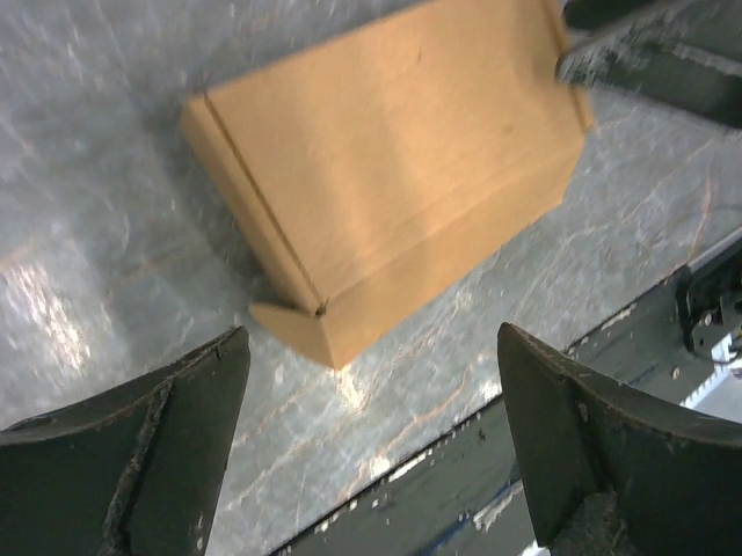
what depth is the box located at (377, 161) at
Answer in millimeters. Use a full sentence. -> The box located at (377, 161) lies at roughly 188 mm from the camera.
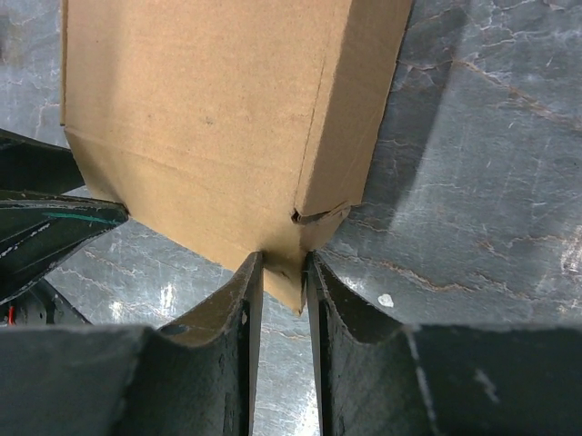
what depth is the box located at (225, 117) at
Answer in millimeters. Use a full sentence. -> The box located at (225, 117) lies at roughly 137 mm from the camera.
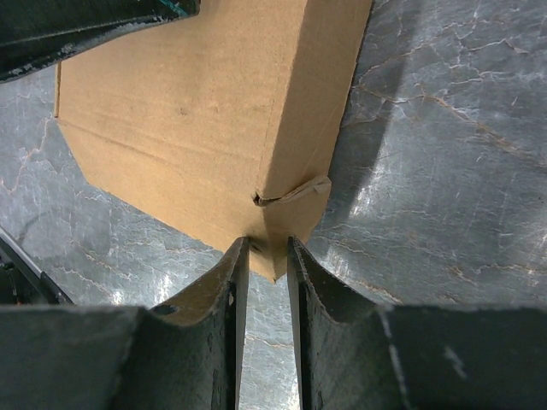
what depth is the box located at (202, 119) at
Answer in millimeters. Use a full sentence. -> The box located at (202, 119) lies at roughly 139 mm from the camera.
